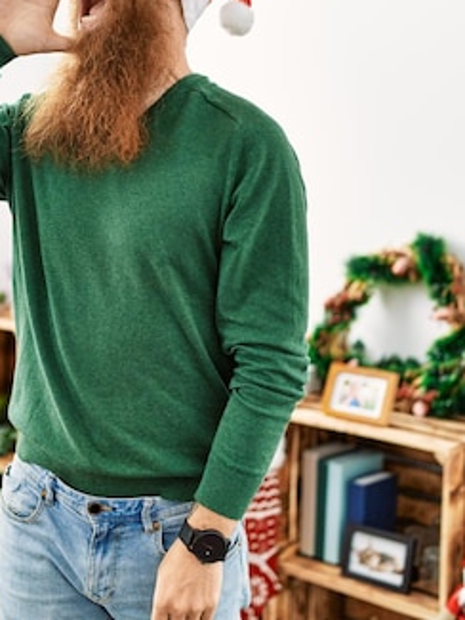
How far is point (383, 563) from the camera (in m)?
2.445
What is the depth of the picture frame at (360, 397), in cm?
252.1
